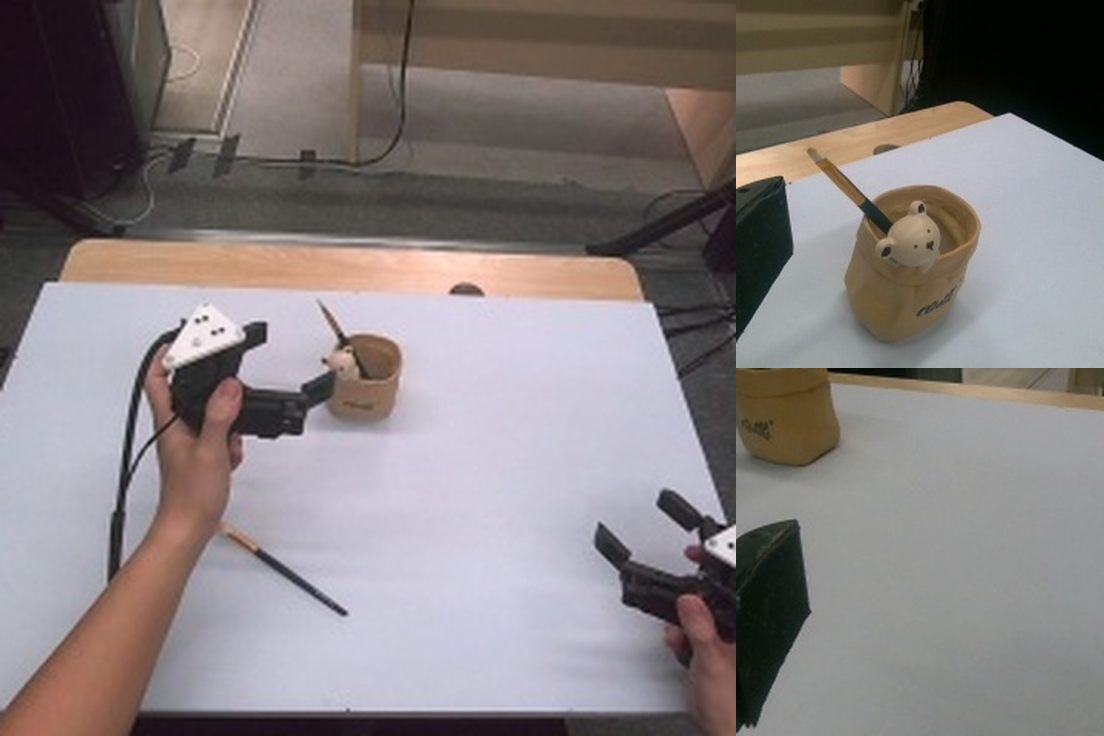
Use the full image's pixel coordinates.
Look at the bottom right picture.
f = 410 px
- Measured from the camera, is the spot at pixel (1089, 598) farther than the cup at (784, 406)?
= nope
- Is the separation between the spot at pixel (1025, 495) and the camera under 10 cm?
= nope
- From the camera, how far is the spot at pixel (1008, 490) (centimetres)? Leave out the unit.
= 28.6
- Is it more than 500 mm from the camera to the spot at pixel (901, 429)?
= nope
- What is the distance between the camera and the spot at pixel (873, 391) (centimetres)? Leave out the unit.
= 48.4
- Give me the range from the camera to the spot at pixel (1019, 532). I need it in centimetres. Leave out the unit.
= 24.7
